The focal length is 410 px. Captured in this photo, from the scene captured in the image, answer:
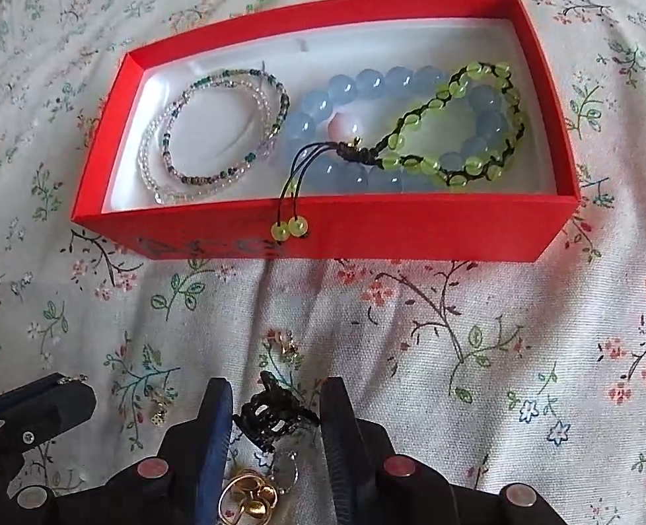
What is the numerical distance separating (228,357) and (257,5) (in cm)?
23.4

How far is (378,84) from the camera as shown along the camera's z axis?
14.0cm

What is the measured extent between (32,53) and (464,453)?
524mm

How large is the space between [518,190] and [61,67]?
1.212 feet

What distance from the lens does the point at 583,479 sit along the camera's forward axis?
0.116m

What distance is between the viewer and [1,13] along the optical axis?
0.362 metres

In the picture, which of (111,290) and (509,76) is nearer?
(509,76)

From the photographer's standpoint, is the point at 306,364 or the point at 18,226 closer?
the point at 306,364

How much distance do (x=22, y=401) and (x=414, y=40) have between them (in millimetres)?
213

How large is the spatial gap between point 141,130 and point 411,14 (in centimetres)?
13.2

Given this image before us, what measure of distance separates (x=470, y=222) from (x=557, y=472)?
0.326 feet

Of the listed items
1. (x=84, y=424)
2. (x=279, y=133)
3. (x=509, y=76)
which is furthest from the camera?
(x=84, y=424)

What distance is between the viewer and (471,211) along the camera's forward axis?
0.110 metres

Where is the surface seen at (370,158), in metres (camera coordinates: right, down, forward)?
(0.016, -0.033, 0.128)

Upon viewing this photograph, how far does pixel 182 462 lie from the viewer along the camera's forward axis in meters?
0.076

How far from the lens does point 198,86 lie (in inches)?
6.79

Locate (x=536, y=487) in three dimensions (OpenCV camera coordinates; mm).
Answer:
(82, 80, 119)

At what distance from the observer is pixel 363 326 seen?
0.154 meters

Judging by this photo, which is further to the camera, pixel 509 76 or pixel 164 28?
pixel 164 28

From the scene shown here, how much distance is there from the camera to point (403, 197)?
108 millimetres

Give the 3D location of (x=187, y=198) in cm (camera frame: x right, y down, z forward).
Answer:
(-5.3, -2.6, 15.3)

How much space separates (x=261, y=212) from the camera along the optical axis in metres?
0.123

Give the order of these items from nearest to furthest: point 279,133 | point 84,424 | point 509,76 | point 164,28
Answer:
point 509,76, point 279,133, point 84,424, point 164,28
